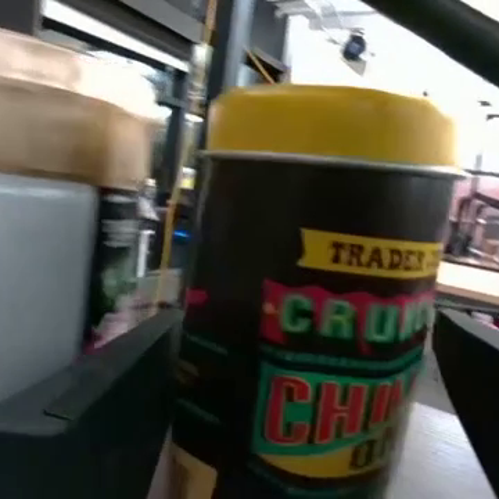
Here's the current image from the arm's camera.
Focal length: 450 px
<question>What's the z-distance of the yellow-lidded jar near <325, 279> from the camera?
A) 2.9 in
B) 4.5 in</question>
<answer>A)</answer>
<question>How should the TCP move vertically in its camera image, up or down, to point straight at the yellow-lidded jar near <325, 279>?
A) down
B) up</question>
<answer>B)</answer>
